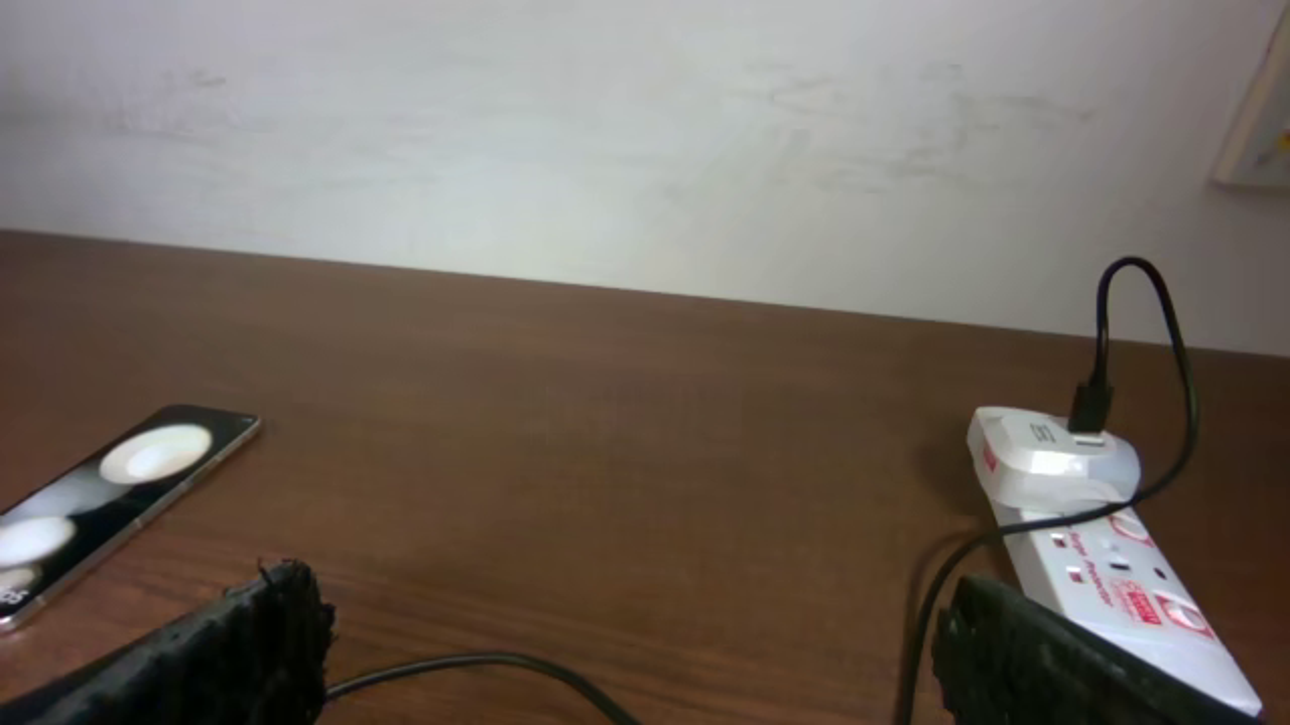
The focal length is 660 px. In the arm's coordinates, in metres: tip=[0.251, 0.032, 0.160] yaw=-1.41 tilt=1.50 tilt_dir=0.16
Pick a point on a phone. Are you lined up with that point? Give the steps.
Phone: pixel (65, 526)
Going straight down, the gripper lands: below the image
Error right in the image ≈ -0.295 m
Error up in the image ≈ 0.184 m
Image right, in the arm's axes = (cos(yaw), sin(yaw)) = (cos(-1.41), sin(-1.41)) = (0.160, -0.987)
Image up, in the arm's axes = (-sin(yaw), cos(yaw)) = (0.987, 0.160)
Move = error right × image right + error up × image up = -0.295 × (0.160, -0.987) + 0.184 × (0.987, 0.160) = (0.134, 0.321) m
Goal = tip + move = (0.251, 0.032) + (0.134, 0.321) = (0.385, 0.353) m
Distance to move = √(0.134² + 0.321²) = 0.348 m
Lined up (within 0.02 m)? 0.348 ≥ 0.02, so no
